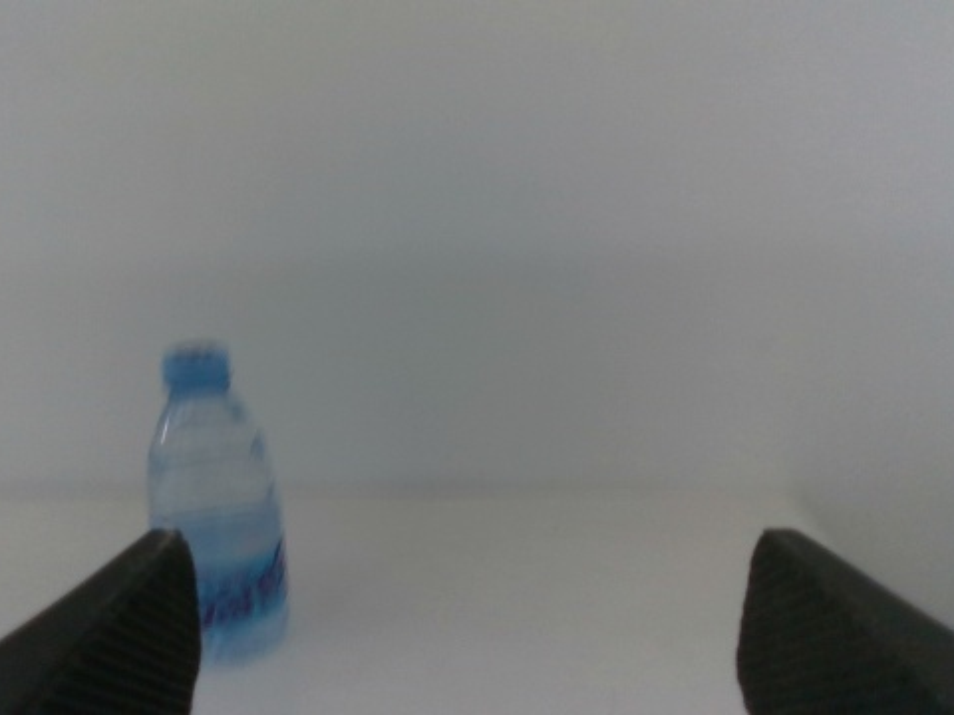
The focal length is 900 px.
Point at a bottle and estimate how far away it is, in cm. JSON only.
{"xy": [239, 582], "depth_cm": 44.2}
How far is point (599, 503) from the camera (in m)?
0.613
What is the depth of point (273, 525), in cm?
45.2
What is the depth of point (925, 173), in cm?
56.0
